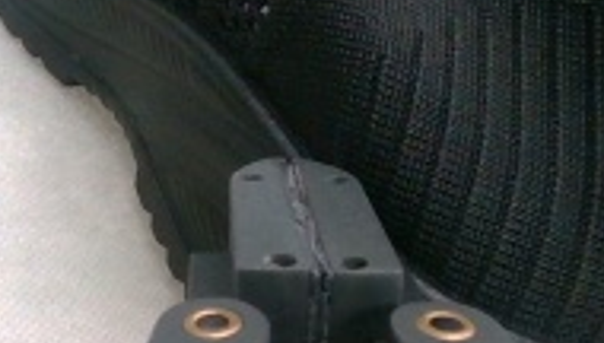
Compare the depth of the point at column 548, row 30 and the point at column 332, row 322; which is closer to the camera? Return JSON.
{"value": "point at column 332, row 322"}

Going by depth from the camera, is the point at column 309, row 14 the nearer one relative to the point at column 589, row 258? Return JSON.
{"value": false}

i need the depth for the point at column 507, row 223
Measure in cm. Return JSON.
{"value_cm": 12.0}

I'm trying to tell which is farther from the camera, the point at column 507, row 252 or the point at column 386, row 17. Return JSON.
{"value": "point at column 386, row 17"}

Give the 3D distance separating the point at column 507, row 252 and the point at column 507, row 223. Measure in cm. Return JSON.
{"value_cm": 0.5}

